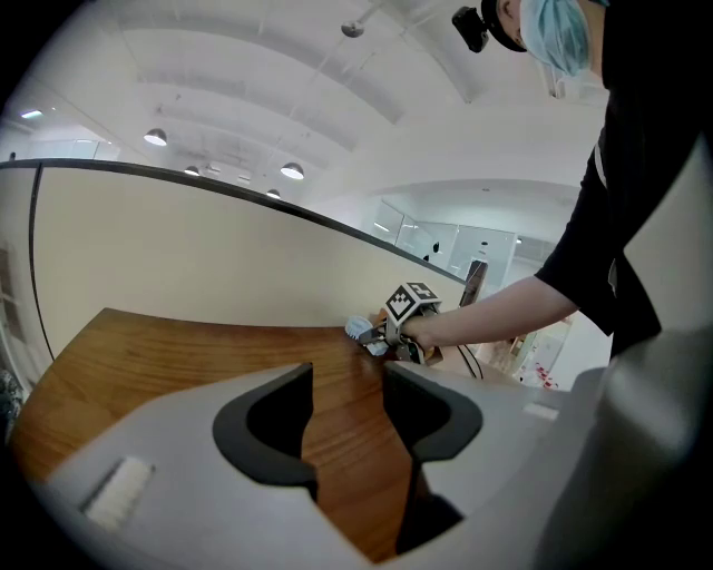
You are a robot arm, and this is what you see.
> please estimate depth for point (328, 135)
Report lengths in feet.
~9.7 feet.
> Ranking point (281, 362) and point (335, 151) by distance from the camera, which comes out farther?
Point (335, 151).
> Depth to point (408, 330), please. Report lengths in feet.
~1.0 feet.
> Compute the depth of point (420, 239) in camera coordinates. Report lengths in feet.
~13.2 feet.
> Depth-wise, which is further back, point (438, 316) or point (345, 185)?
Point (345, 185).
